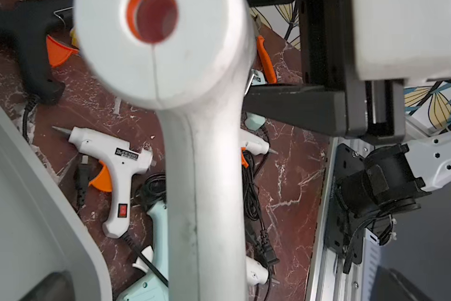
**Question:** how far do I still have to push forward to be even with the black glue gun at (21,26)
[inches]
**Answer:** 13.7 in

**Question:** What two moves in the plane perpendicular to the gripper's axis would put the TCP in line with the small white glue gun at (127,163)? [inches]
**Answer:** Left: 4.8 in / down: 6.2 in

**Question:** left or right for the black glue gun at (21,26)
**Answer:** Left

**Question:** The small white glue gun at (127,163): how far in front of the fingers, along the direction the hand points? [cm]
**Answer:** 26.6 cm

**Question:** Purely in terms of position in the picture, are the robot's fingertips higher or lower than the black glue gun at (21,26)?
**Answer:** Lower

